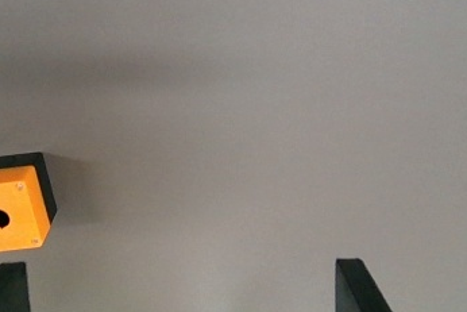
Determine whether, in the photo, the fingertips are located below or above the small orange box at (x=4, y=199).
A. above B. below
B
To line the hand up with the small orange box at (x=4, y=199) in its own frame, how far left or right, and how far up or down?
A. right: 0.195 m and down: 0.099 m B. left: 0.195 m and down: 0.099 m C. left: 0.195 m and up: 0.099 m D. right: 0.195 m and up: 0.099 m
B
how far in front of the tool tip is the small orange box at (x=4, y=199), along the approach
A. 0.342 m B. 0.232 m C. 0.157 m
A
